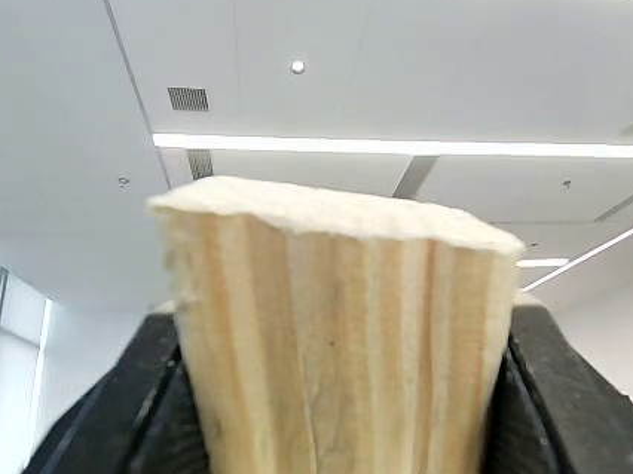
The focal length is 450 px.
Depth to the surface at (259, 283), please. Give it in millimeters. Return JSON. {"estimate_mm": 60}
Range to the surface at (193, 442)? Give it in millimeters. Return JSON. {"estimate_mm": 59}
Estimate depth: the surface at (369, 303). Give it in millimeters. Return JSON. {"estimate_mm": 60}
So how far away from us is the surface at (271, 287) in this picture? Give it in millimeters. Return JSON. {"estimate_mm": 60}
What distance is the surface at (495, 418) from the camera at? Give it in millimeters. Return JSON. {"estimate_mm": 63}
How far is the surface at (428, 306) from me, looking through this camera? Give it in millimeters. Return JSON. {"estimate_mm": 61}
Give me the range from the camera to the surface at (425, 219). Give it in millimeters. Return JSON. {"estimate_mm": 62}
